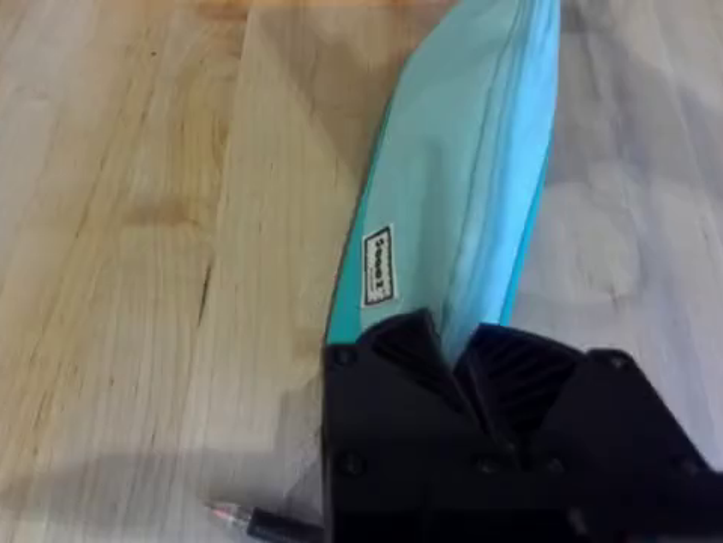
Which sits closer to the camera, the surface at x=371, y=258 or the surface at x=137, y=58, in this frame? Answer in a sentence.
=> Between the surface at x=371, y=258 and the surface at x=137, y=58, the one closer to the camera is the surface at x=371, y=258.
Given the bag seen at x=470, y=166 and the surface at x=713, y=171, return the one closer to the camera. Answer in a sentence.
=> Depth-wise, of the bag seen at x=470, y=166 and the surface at x=713, y=171, the nearer is the bag seen at x=470, y=166.
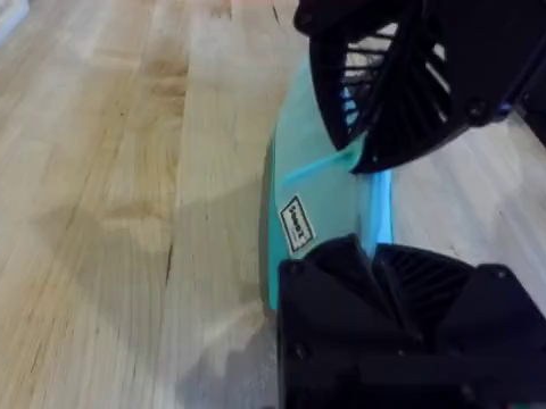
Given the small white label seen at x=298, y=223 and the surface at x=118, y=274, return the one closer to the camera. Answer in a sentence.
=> Depth-wise, of the small white label seen at x=298, y=223 and the surface at x=118, y=274, the nearer is the small white label seen at x=298, y=223.
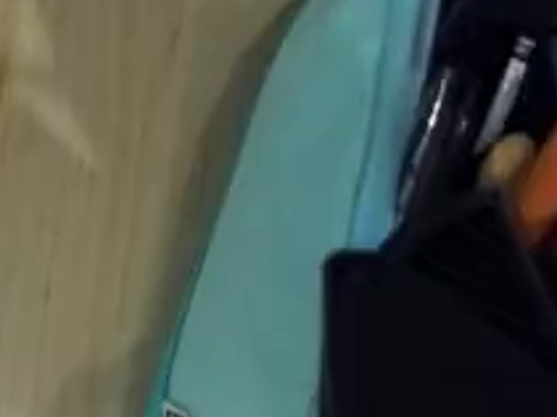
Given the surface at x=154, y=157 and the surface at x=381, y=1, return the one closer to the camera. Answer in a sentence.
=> Depth-wise, of the surface at x=154, y=157 and the surface at x=381, y=1, the nearer is the surface at x=381, y=1.
